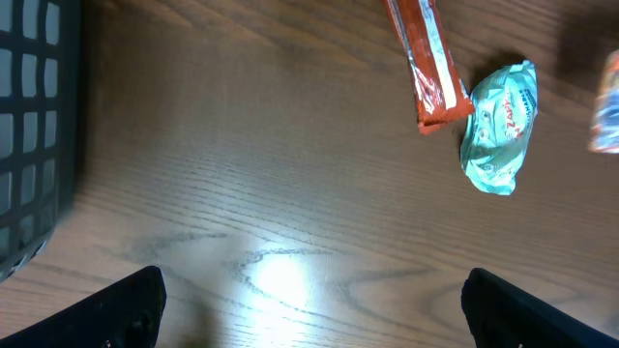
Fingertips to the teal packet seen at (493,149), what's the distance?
257 mm, roughly.
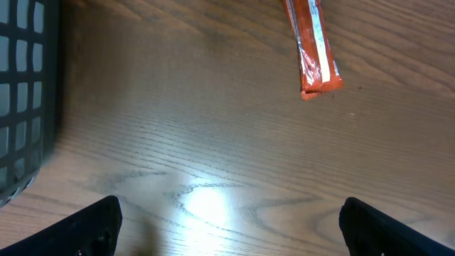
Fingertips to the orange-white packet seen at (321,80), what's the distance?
235 mm, roughly.
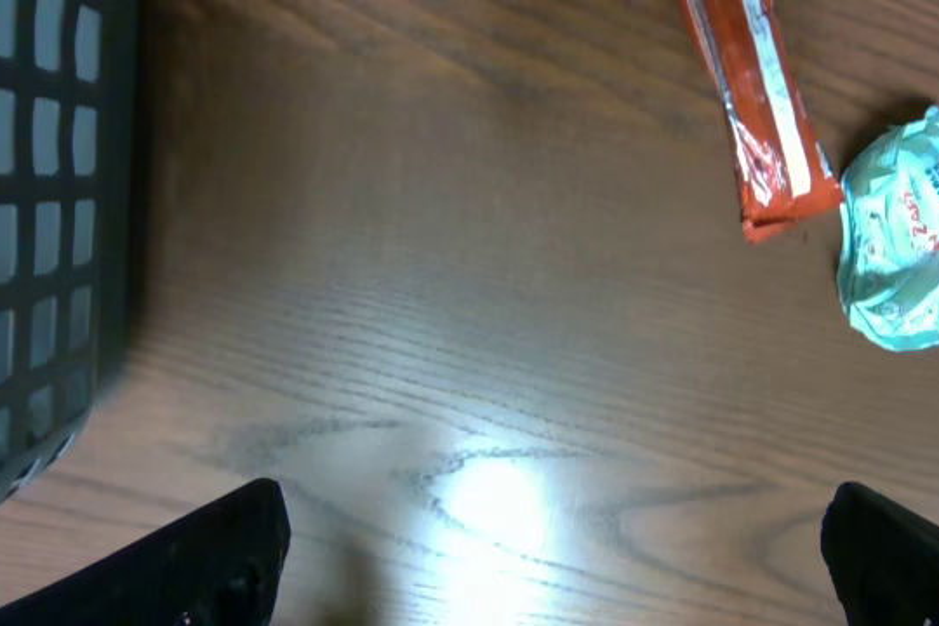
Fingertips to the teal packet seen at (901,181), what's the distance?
253 mm, roughly.
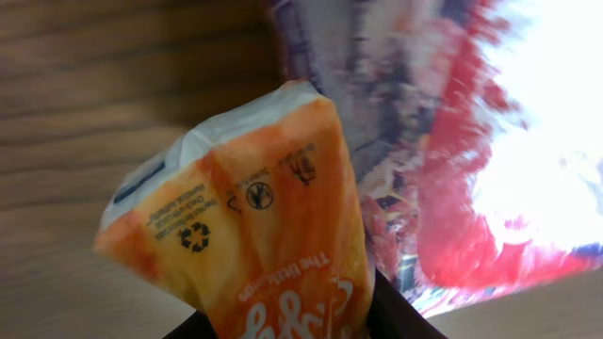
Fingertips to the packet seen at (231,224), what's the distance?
38 mm, roughly.
